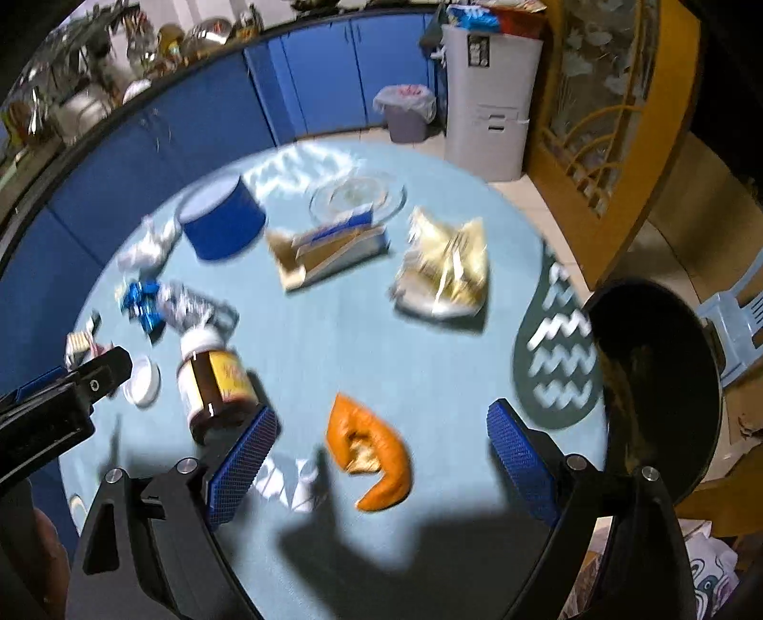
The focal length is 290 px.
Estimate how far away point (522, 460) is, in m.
0.079
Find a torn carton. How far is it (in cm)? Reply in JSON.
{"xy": [329, 253], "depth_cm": 19.0}
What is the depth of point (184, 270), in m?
0.231
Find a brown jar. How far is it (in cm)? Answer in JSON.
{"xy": [212, 382], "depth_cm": 12.8}
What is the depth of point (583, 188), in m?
0.740
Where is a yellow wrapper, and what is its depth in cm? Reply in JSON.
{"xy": [446, 267], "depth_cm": 16.2}
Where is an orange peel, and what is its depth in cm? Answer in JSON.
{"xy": [370, 453], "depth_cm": 13.6}
